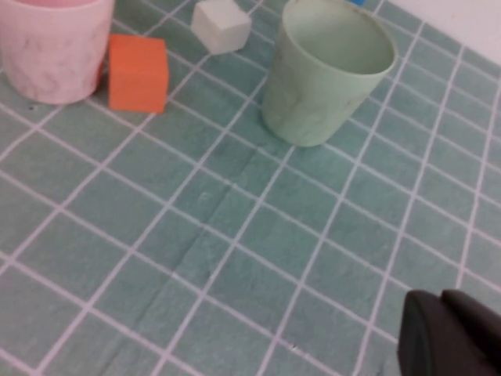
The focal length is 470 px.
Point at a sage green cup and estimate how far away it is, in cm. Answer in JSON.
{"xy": [334, 52], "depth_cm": 35.3}
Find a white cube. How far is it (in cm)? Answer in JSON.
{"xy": [220, 23], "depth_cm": 37.8}
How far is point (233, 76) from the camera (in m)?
0.39
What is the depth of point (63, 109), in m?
0.32
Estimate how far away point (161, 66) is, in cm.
31.7
